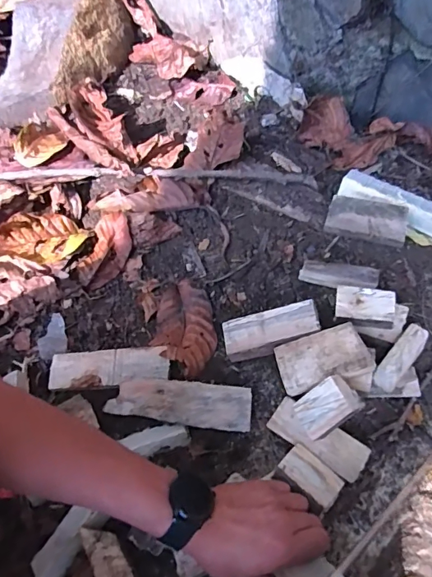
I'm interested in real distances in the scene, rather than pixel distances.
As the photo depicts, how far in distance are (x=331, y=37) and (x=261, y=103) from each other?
5.65 inches

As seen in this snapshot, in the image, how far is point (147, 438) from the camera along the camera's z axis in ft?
1.763

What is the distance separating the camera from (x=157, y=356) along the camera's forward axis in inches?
22.34

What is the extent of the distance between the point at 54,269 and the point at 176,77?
0.388 meters

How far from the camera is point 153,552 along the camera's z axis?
48.1cm

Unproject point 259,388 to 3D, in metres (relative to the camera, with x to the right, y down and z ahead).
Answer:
(0.053, 0.121, 0.559)

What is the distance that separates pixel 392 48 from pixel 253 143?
229 millimetres

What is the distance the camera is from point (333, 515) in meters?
0.487

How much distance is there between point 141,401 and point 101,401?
0.190ft

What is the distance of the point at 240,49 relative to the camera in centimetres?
78.0

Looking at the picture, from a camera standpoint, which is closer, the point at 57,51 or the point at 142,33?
the point at 57,51

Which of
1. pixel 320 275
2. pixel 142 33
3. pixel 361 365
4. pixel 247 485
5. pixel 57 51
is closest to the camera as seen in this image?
pixel 247 485

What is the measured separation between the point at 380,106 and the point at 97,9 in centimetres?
51.5

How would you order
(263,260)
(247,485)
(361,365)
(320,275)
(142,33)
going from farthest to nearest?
(142,33) → (263,260) → (320,275) → (361,365) → (247,485)

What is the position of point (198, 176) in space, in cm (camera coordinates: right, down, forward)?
(-2.7, -16.8, 69.0)

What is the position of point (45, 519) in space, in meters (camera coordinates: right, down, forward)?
(-0.189, 0.256, 0.508)

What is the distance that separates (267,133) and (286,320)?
0.329m

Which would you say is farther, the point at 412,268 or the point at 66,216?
the point at 66,216

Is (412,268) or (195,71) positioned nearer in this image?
(412,268)

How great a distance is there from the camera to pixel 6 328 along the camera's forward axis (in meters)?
0.623

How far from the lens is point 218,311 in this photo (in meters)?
0.608

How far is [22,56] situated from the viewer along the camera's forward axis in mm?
804

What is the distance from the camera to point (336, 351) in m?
0.513
